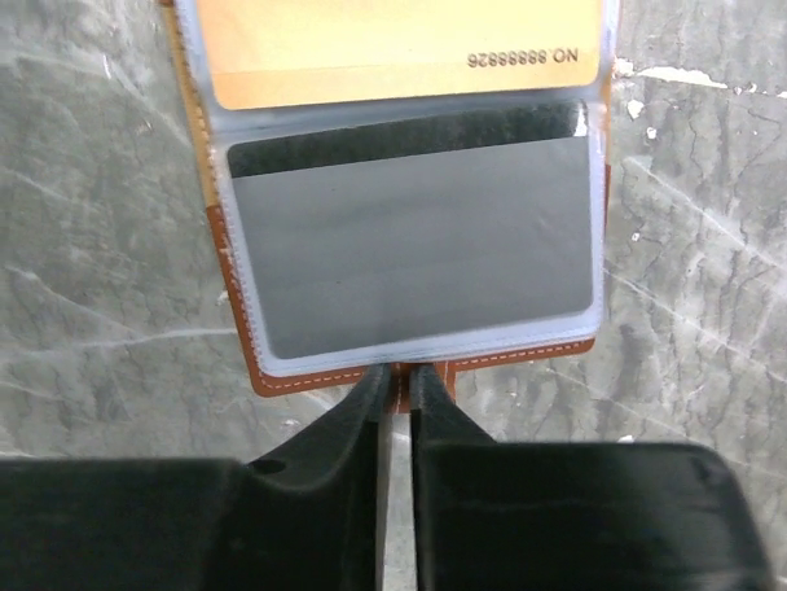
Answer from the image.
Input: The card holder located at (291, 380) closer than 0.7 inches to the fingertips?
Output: No
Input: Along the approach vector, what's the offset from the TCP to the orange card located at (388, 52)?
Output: 27 millimetres
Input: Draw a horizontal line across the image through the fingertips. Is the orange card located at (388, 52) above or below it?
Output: Above
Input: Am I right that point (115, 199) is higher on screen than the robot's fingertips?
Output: Yes
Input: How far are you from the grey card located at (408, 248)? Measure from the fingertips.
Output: 40 millimetres
